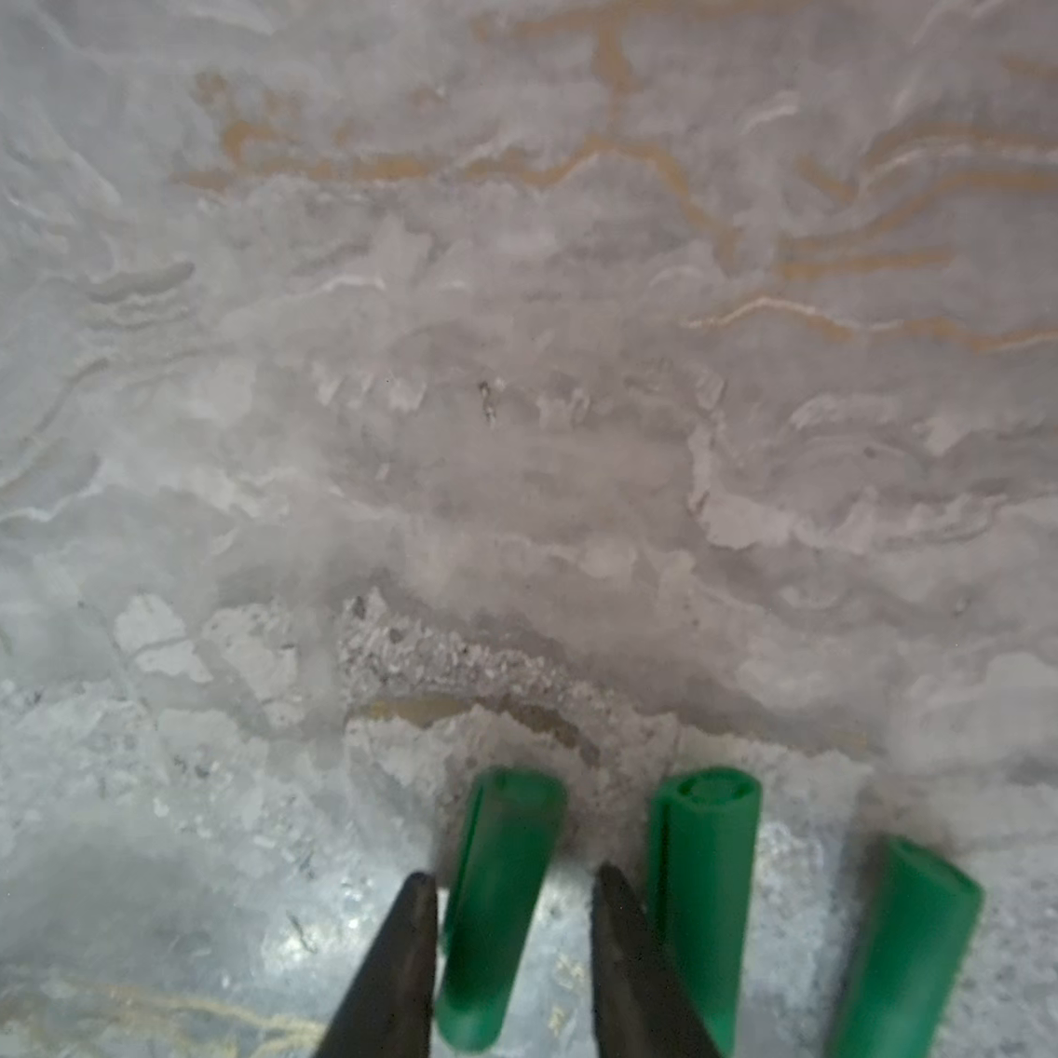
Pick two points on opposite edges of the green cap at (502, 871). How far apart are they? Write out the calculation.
Physical size ≈ 4.1 cm
Edge pixels: (464, 1049), (525, 770)
Size in pixels = √((525 - 464)² + (1049 - 770)²) = 286 px
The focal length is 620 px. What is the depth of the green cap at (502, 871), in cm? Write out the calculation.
Distance = focal length · physical size / size in pixels = 620 · 4.1 / 286 = 8.9 cm
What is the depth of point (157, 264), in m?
0.092
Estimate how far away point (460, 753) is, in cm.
9.9
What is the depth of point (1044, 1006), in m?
0.096
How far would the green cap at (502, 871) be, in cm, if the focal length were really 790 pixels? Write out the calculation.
Distance = focal length · physical size / size in pixels = 790 · 4.1 / 286 = 11.3 cm
